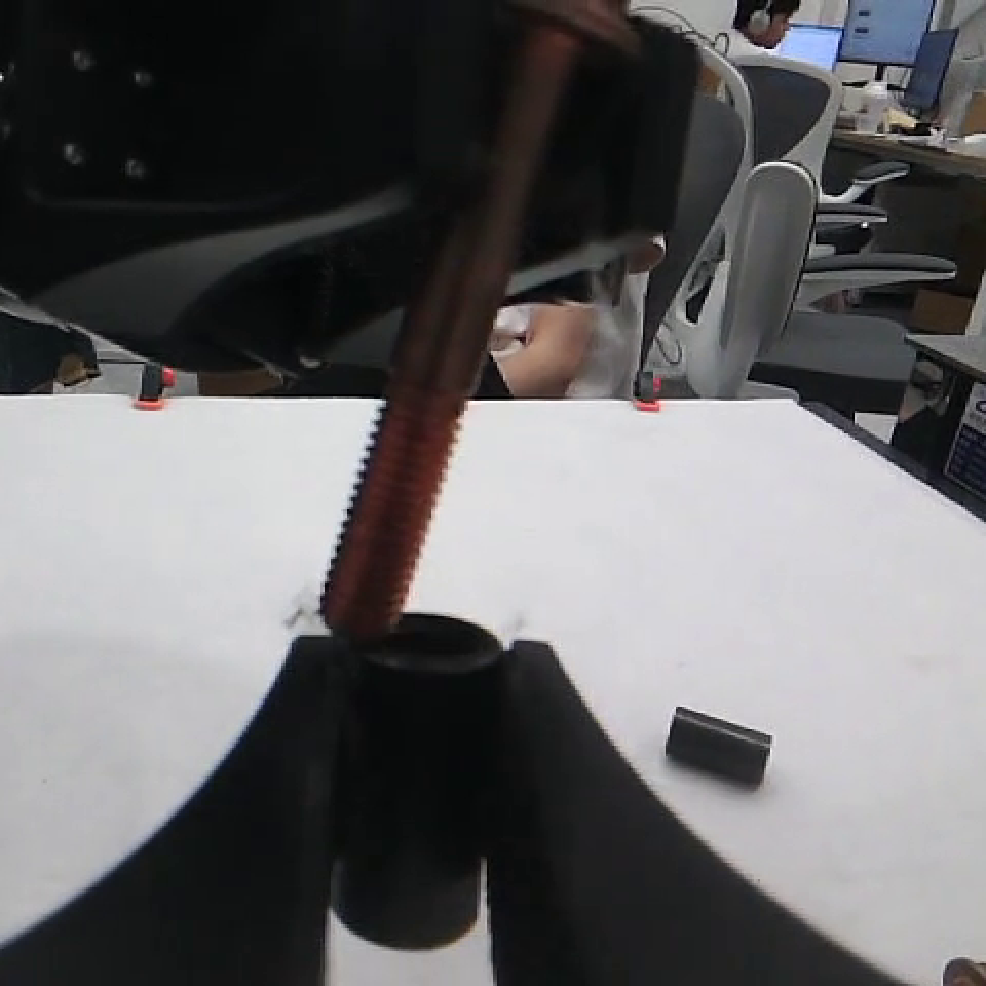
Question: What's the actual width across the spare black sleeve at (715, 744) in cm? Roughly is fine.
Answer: 2 centimeters

